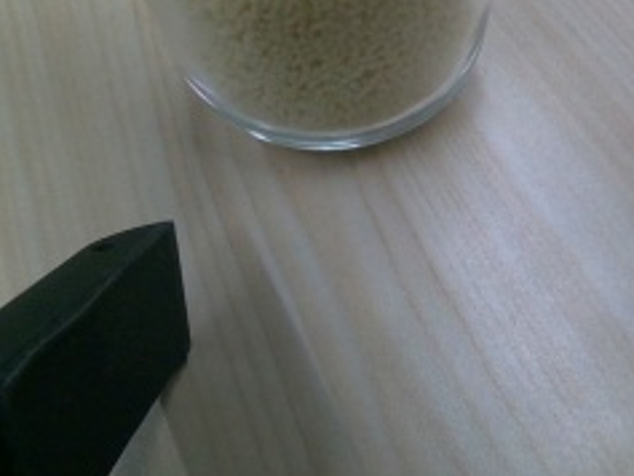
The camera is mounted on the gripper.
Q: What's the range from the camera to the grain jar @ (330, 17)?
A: 11 cm
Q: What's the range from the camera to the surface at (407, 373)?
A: 13 cm
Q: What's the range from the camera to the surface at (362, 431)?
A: 12 cm
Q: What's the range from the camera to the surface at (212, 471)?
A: 13 cm
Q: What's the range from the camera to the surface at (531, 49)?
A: 16 cm
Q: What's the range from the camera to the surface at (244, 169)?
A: 15 cm
